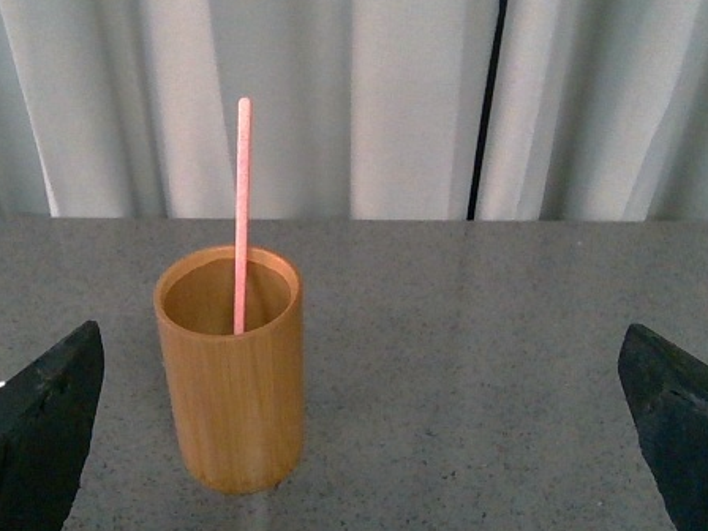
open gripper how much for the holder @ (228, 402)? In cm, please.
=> 7.5 cm
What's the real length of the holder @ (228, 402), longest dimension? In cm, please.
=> 14.6 cm
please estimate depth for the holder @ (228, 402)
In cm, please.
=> 33.4 cm
